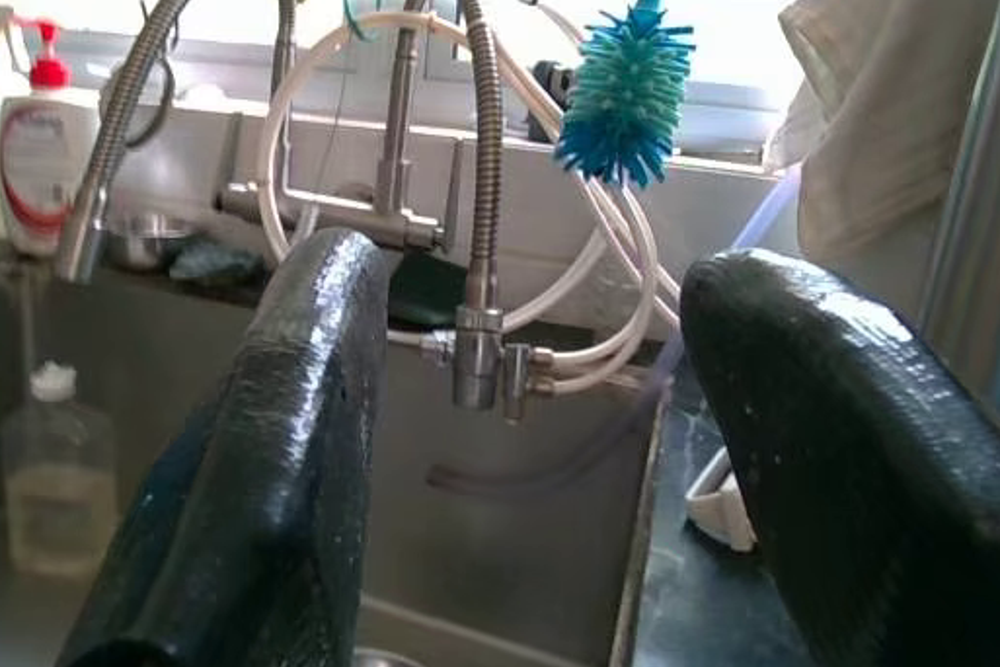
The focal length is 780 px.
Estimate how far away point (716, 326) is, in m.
0.088
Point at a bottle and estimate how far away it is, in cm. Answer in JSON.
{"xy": [55, 441], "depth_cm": 58.7}
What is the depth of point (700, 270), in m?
0.095
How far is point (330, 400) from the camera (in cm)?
6.4
